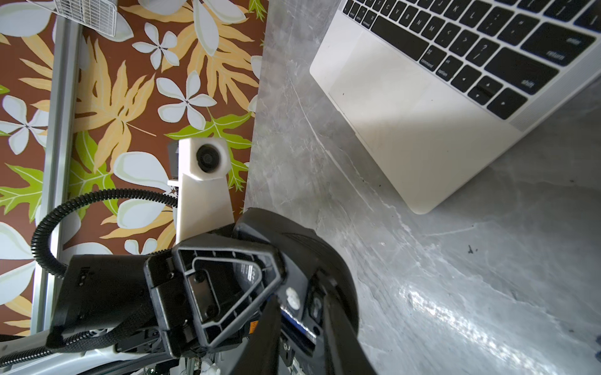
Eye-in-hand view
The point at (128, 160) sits 520 millimeters from the camera.
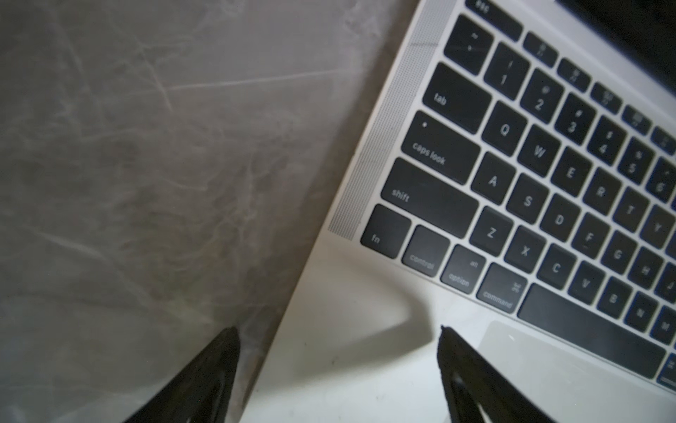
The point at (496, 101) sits 94 millimeters from the camera.
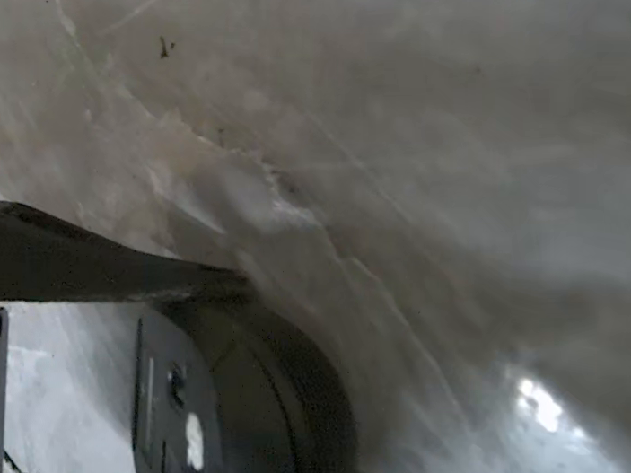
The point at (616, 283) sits 121 millimeters from the camera.
